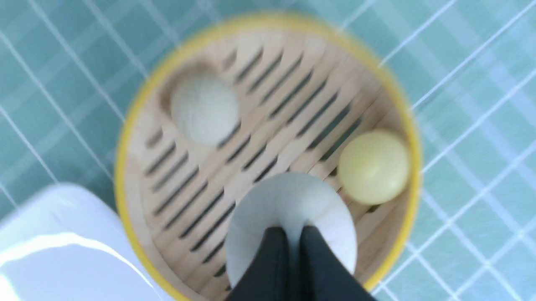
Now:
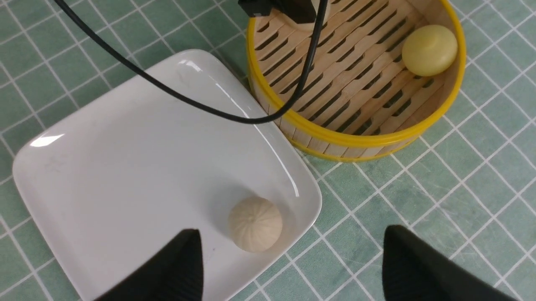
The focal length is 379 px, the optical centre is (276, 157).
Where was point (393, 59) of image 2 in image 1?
[329, 173]
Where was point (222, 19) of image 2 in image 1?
[114, 115]
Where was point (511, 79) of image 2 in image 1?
[499, 173]
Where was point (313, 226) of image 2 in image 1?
out of view
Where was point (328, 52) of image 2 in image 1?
[242, 167]
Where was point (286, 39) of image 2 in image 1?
[185, 152]
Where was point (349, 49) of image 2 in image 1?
[269, 161]
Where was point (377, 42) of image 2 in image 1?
[308, 148]
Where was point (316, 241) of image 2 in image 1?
out of view
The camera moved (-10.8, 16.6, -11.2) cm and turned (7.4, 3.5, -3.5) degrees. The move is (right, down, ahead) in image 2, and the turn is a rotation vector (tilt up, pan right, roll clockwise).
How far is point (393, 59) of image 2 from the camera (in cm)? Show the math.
Same point in image 1: (329, 173)
Lens distortion: small
Corrected for the turn = (329, 173) rotated by (-7.4, -3.5, 3.5) degrees = (304, 225)
Shift in y = 225 - 59 = 166 px
Pixels from centre = 225 - 157 = 68 px
Depth = (focal length * move down - pixels from centre * move ahead) / shift = (379 * 16.6 - 68 * (-11.2)) / 166 = (6291.4 - (-761.6)) / 166 = 7053 / 166 = 42.5 cm
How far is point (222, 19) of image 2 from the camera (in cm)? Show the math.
Same point in image 1: (114, 115)
Lens distortion: small
Corrected for the turn = (114, 115) rotated by (-7.4, -3.5, 3.5) degrees = (89, 153)
Shift in y = 153 - 19 = 134 px
Pixels from centre = 153 - 157 = -4 px
Depth = (focal length * move down - pixels from centre * move ahead) / shift = (379 * 16.6 - (-4) * (-11.2)) / 134 = (6291.4 - 44.8) / 134 = 6246.6 / 134 = 46.6 cm
